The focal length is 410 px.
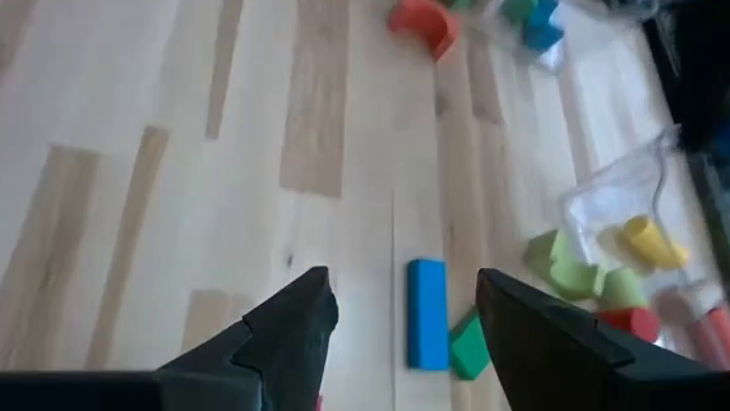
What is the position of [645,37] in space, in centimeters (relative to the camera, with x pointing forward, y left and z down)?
(63.4, -43.7, -26.2)

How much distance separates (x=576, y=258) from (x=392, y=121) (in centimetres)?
21.7

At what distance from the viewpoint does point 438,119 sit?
374mm

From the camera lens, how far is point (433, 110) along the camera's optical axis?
37.6cm

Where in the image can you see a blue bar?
(428, 310)

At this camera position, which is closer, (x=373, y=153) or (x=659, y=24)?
(x=373, y=153)

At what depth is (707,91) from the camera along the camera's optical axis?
0.210m

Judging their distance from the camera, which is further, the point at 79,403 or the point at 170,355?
the point at 170,355

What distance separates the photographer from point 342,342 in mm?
263

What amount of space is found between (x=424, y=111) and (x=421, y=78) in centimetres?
3.7

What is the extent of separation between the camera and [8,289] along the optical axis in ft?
0.662

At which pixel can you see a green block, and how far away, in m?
[470,347], 0.283 m

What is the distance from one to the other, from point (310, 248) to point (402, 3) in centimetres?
24.1

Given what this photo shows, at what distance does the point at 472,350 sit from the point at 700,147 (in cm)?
18.2

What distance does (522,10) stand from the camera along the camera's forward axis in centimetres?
46.5

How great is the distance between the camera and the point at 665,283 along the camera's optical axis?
1.408ft

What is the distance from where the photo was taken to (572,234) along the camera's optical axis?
0.395 meters

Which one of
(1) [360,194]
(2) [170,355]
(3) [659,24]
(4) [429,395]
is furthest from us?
(3) [659,24]

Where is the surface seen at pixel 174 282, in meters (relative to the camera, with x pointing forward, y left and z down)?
(0.234, 0.109, 0.044)
